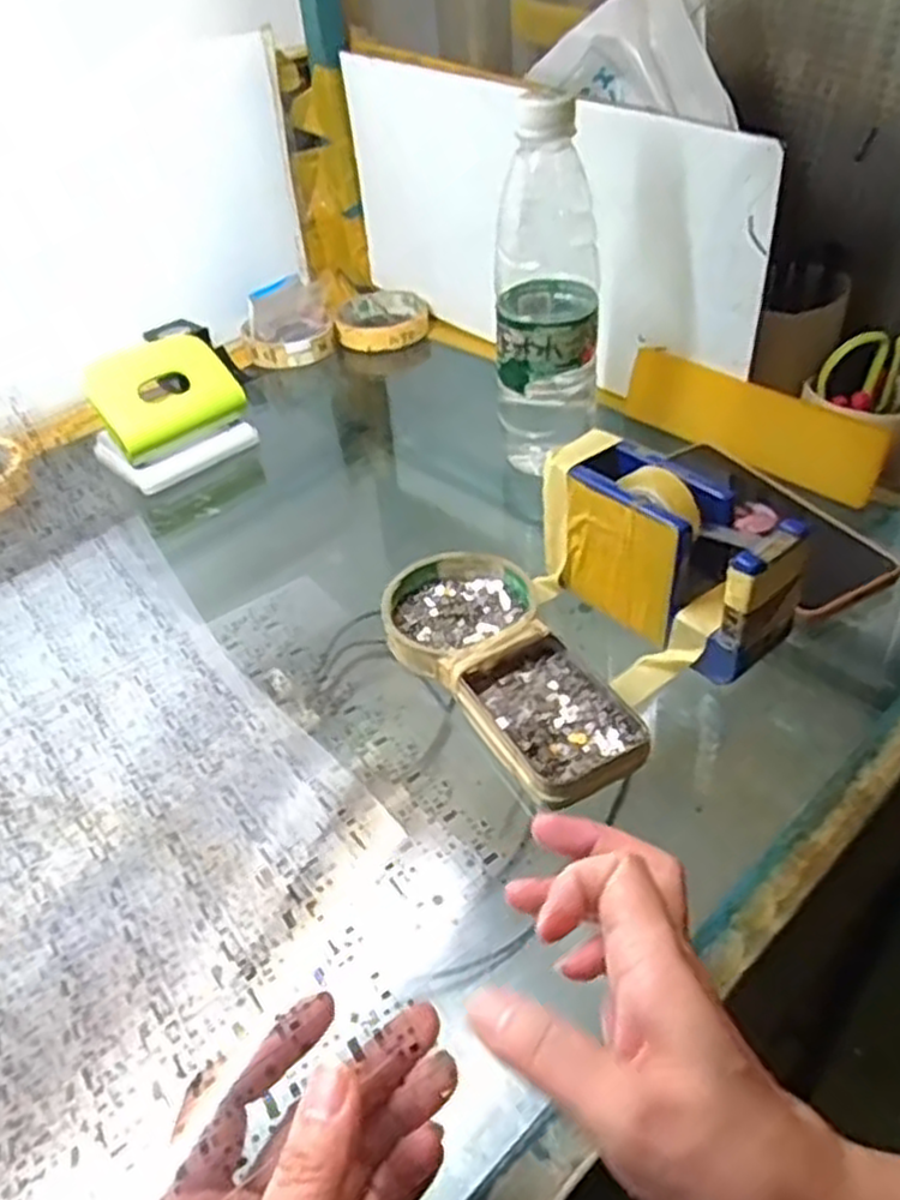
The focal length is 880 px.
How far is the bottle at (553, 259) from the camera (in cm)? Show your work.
Endpoints: (539, 90), (539, 476)
True size ~ 23.9 cm
Size in pixels = 476 - 90 = 386 px
Depth = focal length * true size / size in pixels = 880 * 23.9 / 386 = 54.5 cm
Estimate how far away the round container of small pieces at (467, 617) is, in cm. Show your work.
Endpoints: (391, 652), (519, 567)
True size ~ 8.4 cm
Size in pixels = sqrt((519 - 391)**2 + (652 - 567)**2) = 154 px
Depth = focal length * true size / size in pixels = 880 * 8.4 / 154 = 48.0 cm
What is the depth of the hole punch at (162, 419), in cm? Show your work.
Endpoints: (94, 450), (240, 379)
True size ~ 11.9 cm
Size in pixels = sqrt((240 - 94)**2 + (450 - 379)**2) = 162 px
Depth = focal length * true size / size in pixels = 880 * 11.9 / 162 = 64.6 cm
